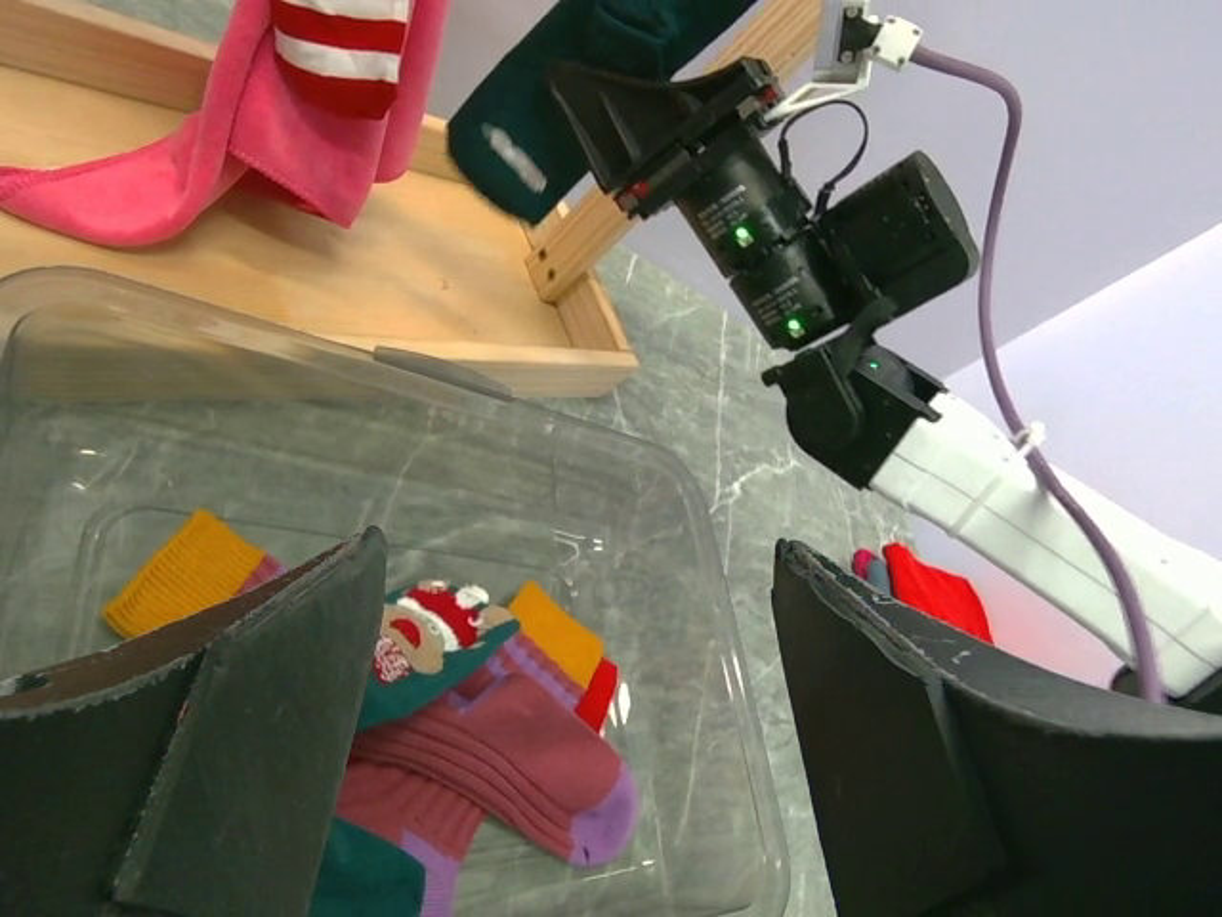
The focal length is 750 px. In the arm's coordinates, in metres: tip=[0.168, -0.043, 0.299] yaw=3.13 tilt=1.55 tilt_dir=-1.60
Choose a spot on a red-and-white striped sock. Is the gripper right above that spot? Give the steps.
Red-and-white striped sock: pixel (337, 46)
Spot straight below the gripper: (155, 805)
Offset right in the picture ≈ -0.077 m (measured in the arm's xy plane; from this camera angle, the point appears right of the landing spot)
Offset up in the picture ≈ 0.334 m
Picture right, in the arm's axes = (cos(yaw), sin(yaw)) = (cos(3.13), sin(3.13)) = (-1.000, 0.012)
Picture up, in the arm's axes = (-sin(yaw), cos(yaw)) = (-0.012, -1.000)
Move = offset right * picture right + offset up * picture up = -0.077 * (-1.000, 0.012) + 0.334 * (-0.012, -1.000) = (0.073, -0.335) m
New position = tip + move = (0.168, -0.043) + (0.073, -0.335) = (0.241, -0.378) m
Distance to move = sqrt(0.073^2 + (-0.335)^2) = 0.343 m
Lined up (within 0.02 m)? 0.343 >= 0.02, so no
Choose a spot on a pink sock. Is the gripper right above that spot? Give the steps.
Pink sock: pixel (312, 157)
Spot straight below the gripper: (155, 805)
Offset right in the picture ≈ -0.060 m (measured in the arm's xy plane; from this camera angle, the point appears right of the landing spot)
Offset up in the picture ≈ 0.334 m
Picture right, in the arm's axes = (cos(yaw), sin(yaw)) = (cos(3.13), sin(3.13)) = (-1.000, 0.012)
Picture up, in the arm's axes = (-sin(yaw), cos(yaw)) = (-0.012, -1.000)
Move = offset right * picture right + offset up * picture up = -0.060 * (-1.000, 0.012) + 0.334 * (-0.012, -1.000) = (0.056, -0.335) m
New position = tip + move = (0.168, -0.043) + (0.056, -0.335) = (0.224, -0.378) m
Distance to move = sqrt(0.056^2 + (-0.335)^2) = 0.340 m
Lined up (within 0.02 m)? 0.340 >= 0.02, so no
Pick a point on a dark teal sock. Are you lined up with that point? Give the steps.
Dark teal sock: pixel (371, 877)
Spot straight below the gripper: (155, 805)
Offset right in the picture ≈ 0.077 m
Offset up in the picture ≈ -0.025 m
Picture right, in the arm's axes = (cos(yaw), sin(yaw)) = (cos(3.13), sin(3.13)) = (-1.000, 0.012)
Picture up, in the arm's axes = (-sin(yaw), cos(yaw)) = (-0.012, -1.000)
Move = offset right * picture right + offset up * picture up = 0.077 * (-1.000, 0.012) + (-0.025) * (-0.012, -1.000) = (-0.077, 0.026) m
New position = tip + move = (0.168, -0.043) + (-0.077, 0.026) = (0.091, -0.017) m
Distance to move = sqrt((-0.077)^2 + 0.026^2) = 0.081 m
Lined up (within 0.02 m)? 0.081 >= 0.02, so no
